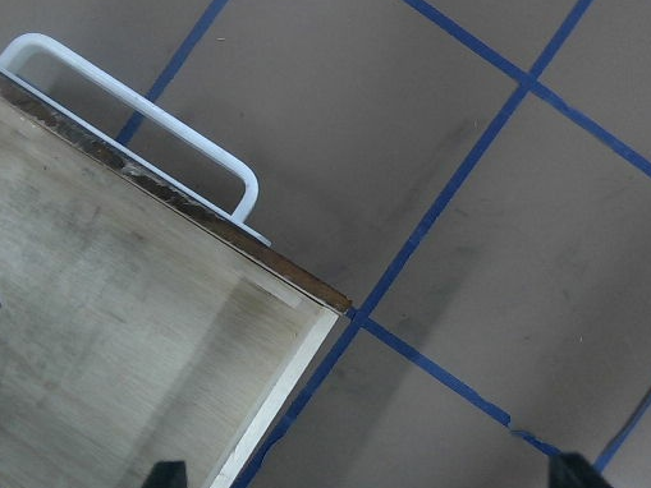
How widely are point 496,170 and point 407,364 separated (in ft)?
0.58

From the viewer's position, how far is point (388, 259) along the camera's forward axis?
19.33 inches

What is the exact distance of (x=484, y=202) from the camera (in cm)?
49.1

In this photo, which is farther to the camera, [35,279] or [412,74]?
[412,74]

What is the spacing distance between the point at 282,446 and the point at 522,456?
20.3 centimetres

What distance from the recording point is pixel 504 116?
0.49m

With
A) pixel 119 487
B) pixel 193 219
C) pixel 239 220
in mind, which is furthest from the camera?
pixel 119 487

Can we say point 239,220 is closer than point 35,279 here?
Yes

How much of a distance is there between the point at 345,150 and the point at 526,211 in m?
0.16

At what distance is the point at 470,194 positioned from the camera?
0.49m

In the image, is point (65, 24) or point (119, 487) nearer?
point (119, 487)

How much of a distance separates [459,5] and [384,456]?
1.246 feet

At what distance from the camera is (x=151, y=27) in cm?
48.4

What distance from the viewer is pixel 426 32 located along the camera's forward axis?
1.597 ft

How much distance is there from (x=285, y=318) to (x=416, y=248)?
158mm

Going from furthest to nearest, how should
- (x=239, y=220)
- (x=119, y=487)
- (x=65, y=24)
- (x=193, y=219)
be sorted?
(x=65, y=24) → (x=119, y=487) → (x=239, y=220) → (x=193, y=219)

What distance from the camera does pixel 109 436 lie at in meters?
0.37

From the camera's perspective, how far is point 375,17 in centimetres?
48.6

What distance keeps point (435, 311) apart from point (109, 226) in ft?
0.87

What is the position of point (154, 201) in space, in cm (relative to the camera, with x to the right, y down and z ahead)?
(-9.8, -2.4, 33.7)

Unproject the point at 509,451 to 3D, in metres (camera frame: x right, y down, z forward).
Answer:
(0.155, 0.175, 0.496)

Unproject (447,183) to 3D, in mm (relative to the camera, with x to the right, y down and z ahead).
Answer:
(101, -50, 490)

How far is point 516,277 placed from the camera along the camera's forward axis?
49.3 centimetres
